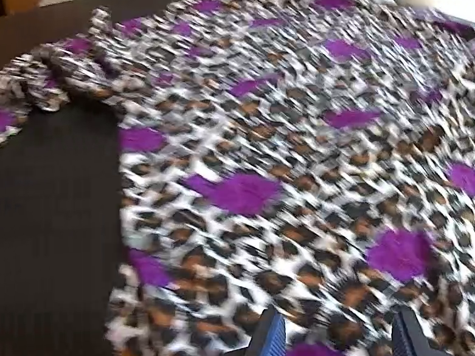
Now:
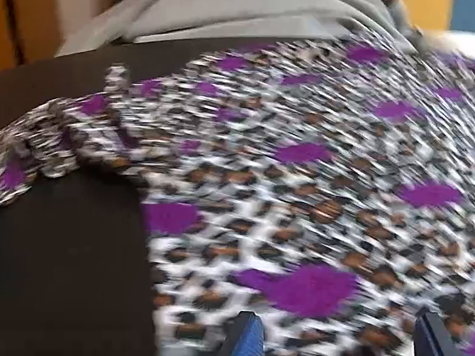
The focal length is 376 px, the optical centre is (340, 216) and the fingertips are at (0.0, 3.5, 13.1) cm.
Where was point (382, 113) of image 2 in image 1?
[332, 53]
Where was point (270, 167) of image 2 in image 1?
[227, 102]
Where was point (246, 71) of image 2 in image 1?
[220, 14]
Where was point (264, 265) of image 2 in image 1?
[207, 173]
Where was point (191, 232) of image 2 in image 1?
[155, 152]
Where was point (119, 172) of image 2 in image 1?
[102, 100]
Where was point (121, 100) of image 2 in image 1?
[105, 40]
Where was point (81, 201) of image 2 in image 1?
[68, 130]
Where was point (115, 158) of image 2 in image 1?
[100, 89]
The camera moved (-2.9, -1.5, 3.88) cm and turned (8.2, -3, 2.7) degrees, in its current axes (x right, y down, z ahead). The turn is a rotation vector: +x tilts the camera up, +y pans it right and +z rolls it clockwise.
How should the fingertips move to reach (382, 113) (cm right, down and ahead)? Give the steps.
Same point in image 1: (332, 53)
Lens distortion: too large to triangulate
Depth by eye ~ 28.4 cm
Right of the camera ~ 3.3 cm
Down from the camera ~ -8.0 cm
Offset = (right, down, depth) - fingertips = (3.3, -8.0, 28.4) - (0.0, 3.5, 13.1) = (3.3, -11.5, 15.3) cm
Between the fingers? no
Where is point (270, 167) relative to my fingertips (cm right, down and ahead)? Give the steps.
Same point in image 1: (227, 102)
Lens distortion: too large to triangulate
Depth by eye ~ 22.3 cm
Right of the camera = (x - centre x) * depth / focal length = (270 - 340) * 22.3 / 376 = -4.2 cm
Down from the camera = (y - centre y) * depth / focal length = (167 - 216) * 22.3 / 376 = -2.9 cm
Offset = (right, down, depth) - fingertips = (-4.2, -2.9, 22.3) - (0.0, 3.5, 13.1) = (-4.2, -6.4, 9.2) cm
Between the fingers? no
